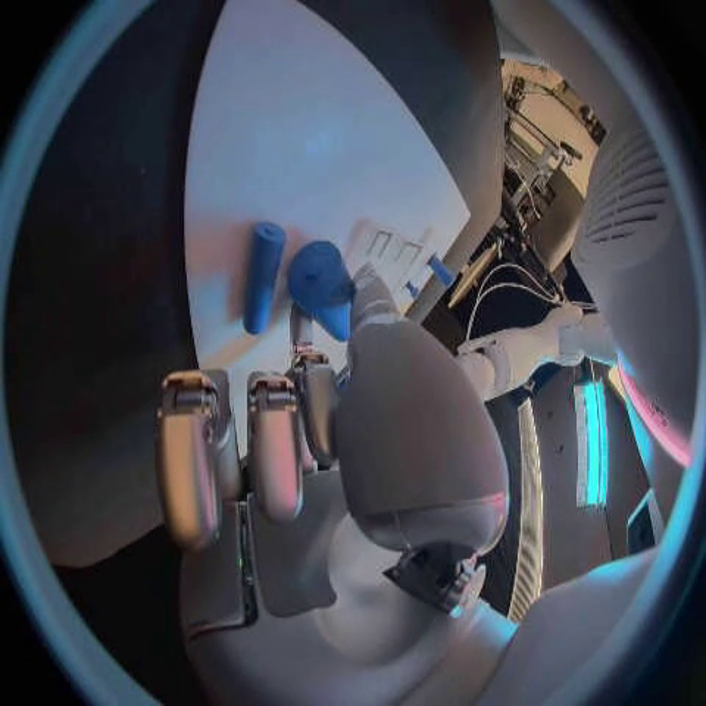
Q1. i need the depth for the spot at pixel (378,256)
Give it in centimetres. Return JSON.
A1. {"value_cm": 14.9}

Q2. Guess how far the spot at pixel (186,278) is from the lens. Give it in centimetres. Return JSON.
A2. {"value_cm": 7.0}

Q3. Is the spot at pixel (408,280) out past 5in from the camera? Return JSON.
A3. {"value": true}

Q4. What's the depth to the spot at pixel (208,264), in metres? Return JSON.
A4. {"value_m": 0.073}

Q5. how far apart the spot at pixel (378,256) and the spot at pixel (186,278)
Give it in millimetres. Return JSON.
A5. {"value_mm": 130}

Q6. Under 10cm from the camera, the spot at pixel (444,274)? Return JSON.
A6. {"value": false}

